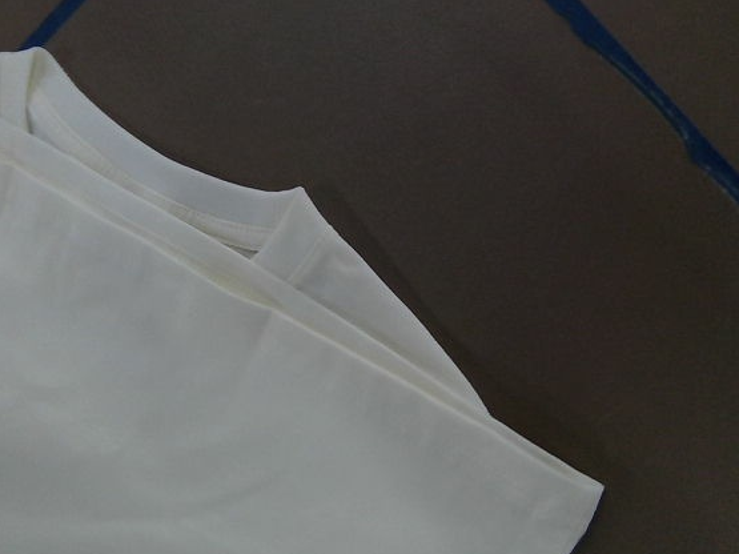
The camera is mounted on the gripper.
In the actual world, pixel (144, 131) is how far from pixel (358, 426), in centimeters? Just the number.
18
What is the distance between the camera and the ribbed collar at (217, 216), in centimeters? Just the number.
29
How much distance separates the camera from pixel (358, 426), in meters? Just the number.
0.28
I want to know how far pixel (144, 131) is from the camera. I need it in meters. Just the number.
0.30
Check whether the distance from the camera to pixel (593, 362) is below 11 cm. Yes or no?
no
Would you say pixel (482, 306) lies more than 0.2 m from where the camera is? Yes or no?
yes
